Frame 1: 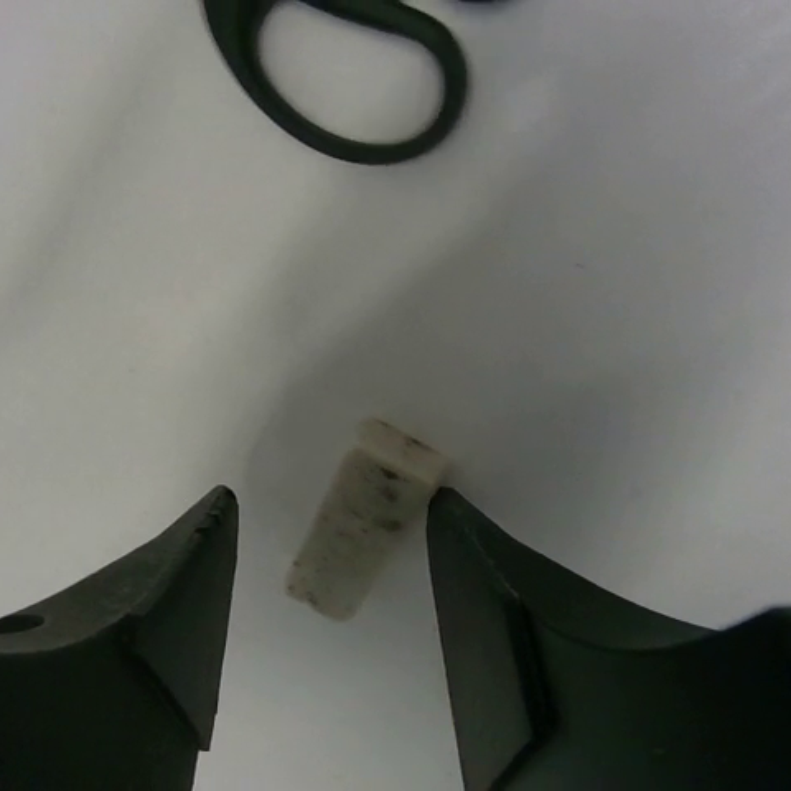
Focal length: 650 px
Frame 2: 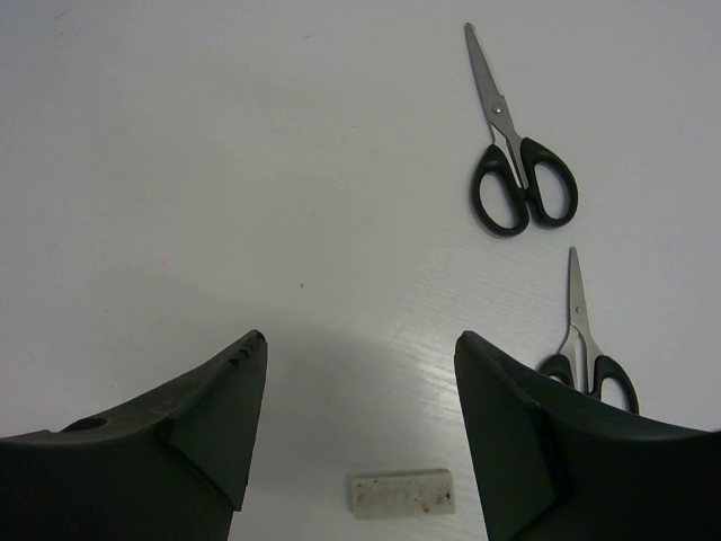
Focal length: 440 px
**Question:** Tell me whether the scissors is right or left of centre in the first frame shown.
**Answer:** Left

